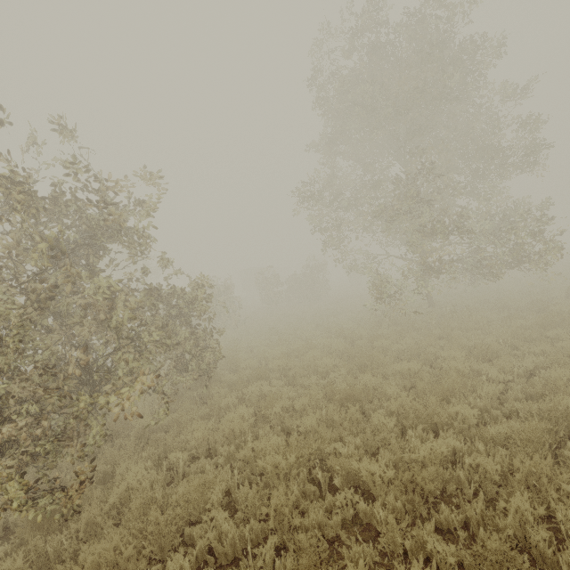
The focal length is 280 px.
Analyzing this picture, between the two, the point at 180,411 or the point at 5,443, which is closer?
the point at 5,443

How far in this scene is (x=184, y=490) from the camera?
14.9 feet

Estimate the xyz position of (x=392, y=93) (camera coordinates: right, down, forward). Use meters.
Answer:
(4.80, -8.55, 12.76)

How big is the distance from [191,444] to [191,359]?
315 centimetres

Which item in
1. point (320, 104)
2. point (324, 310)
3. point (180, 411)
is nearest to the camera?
point (180, 411)

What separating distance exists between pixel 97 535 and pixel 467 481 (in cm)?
544

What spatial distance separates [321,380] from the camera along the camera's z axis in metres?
8.61

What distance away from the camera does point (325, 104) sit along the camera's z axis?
14000 mm

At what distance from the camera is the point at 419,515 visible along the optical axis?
13.0 ft

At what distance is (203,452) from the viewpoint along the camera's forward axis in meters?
6.10

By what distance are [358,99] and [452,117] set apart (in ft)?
15.0

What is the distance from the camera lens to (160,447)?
6.03m

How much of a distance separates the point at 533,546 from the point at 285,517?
281 centimetres

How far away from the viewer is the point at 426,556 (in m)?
3.39

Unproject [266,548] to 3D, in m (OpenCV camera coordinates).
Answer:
(-0.22, 3.19, 3.46)

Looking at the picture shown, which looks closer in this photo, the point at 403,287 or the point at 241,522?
the point at 241,522

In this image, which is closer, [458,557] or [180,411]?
[458,557]

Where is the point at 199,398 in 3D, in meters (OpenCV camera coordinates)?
(-2.82, 3.76, 9.45)

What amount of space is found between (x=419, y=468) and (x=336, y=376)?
13.6 ft

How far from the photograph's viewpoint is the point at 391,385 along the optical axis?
7.34 m

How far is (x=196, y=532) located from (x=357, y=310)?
52.3 ft

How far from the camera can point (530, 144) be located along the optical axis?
13.1 meters

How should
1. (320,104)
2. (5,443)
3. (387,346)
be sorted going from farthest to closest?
(320,104) > (387,346) > (5,443)
